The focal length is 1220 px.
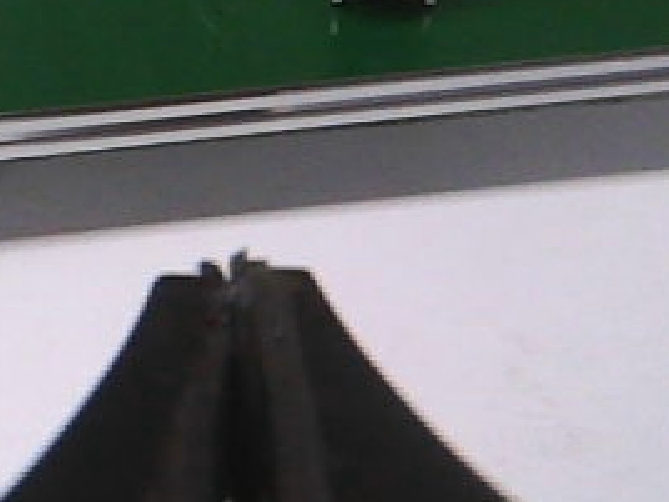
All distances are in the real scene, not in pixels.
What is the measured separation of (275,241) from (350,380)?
0.292 m

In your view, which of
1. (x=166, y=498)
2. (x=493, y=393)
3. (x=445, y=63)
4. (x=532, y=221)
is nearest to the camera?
(x=166, y=498)

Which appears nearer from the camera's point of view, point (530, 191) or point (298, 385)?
point (298, 385)

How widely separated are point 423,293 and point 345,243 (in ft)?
0.091

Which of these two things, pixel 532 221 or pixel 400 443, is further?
pixel 532 221

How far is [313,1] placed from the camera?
0.339 meters

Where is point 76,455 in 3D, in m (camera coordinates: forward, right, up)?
(0.082, -0.017, -0.013)

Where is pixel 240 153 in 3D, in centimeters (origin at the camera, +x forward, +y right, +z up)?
(39.6, -3.0, 3.1)

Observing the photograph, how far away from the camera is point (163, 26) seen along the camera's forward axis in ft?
1.086

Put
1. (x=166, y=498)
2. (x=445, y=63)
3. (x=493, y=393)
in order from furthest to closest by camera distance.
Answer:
(x=493, y=393)
(x=445, y=63)
(x=166, y=498)

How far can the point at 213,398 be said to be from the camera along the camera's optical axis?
0.093m

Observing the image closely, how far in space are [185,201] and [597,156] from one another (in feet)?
0.443

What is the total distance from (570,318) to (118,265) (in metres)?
0.137

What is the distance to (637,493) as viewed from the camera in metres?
0.359

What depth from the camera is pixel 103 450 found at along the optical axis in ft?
0.270

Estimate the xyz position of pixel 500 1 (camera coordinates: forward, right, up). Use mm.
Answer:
(344, 47, 70)

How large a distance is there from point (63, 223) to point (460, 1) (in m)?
0.140

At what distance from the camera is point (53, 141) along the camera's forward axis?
32.4 cm

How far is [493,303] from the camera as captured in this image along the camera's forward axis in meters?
0.381

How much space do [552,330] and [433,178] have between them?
0.060 metres

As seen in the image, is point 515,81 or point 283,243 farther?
point 283,243

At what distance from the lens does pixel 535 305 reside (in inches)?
15.03

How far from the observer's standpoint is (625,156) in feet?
1.344
